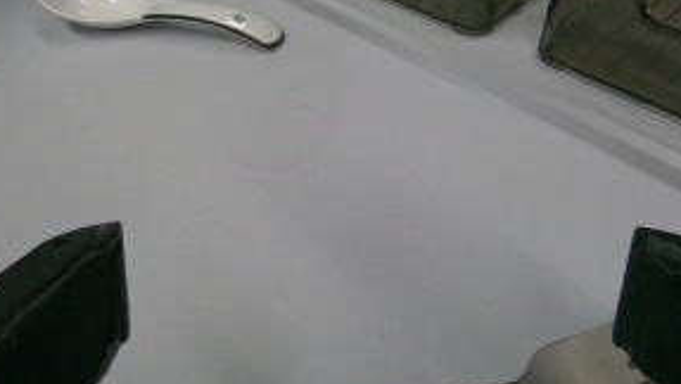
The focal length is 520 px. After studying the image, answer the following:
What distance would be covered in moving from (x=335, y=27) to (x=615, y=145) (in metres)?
0.131

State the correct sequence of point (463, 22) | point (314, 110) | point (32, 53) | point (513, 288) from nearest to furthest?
1. point (513, 288)
2. point (314, 110)
3. point (463, 22)
4. point (32, 53)

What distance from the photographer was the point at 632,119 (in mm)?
193

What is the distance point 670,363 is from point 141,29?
0.847ft

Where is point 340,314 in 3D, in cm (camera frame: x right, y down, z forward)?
(0.0, 3.5, 14.9)

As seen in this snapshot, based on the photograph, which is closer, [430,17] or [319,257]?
[319,257]

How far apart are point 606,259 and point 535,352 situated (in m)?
0.039

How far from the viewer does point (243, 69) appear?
0.229 metres

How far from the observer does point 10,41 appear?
26.2 cm

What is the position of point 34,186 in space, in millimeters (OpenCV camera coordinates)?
(-118, -2, 193)

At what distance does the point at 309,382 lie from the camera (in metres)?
0.137

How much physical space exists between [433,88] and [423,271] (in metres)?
0.086

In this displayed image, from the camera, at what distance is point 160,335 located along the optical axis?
14.9cm

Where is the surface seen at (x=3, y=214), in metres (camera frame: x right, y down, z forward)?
(-0.125, 0.008, 0.184)

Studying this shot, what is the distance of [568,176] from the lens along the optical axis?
17.7 cm

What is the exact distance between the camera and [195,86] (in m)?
0.224

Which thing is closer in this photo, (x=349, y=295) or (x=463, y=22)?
(x=349, y=295)

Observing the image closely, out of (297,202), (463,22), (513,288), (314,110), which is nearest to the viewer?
(513,288)

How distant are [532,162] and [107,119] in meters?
0.170

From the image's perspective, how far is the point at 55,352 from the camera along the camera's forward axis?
6.3cm

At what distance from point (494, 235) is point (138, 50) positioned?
187 millimetres

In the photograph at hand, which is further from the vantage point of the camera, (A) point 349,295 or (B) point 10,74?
(B) point 10,74

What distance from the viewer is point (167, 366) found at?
0.142 metres
